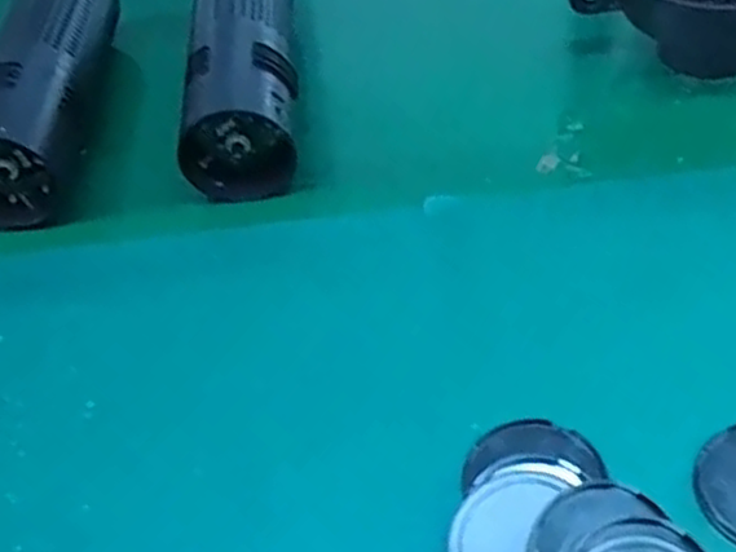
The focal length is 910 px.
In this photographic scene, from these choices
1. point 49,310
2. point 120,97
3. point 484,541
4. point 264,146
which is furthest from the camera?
point 120,97

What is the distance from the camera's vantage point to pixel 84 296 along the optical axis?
406 millimetres

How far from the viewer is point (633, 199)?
424 mm

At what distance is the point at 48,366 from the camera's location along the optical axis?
0.384 meters

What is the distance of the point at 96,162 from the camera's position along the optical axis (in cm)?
48.1

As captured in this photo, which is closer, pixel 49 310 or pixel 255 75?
pixel 49 310

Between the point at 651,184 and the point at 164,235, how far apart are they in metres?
0.230

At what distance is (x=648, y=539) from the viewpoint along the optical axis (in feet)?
0.928

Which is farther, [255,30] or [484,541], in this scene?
[255,30]

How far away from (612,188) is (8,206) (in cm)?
29.4

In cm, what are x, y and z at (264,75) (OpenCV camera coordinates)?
(-5.0, -9.8, 45.2)

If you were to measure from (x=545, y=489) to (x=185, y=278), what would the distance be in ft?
0.605

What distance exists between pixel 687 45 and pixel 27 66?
1.090 feet

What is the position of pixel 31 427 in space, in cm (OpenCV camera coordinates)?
(-13.3, 6.0, 36.5)

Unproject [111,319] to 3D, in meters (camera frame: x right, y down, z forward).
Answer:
(-0.109, 0.019, 0.392)

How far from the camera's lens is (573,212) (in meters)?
0.422

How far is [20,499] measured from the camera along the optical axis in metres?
0.344

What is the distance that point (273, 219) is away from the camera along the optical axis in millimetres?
419

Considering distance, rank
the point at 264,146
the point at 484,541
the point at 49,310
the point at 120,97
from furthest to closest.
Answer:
1. the point at 120,97
2. the point at 264,146
3. the point at 49,310
4. the point at 484,541

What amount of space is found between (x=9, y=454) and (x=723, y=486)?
0.266 metres

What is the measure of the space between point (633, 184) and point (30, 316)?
282 millimetres

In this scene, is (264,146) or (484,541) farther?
(264,146)

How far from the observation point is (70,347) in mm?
389
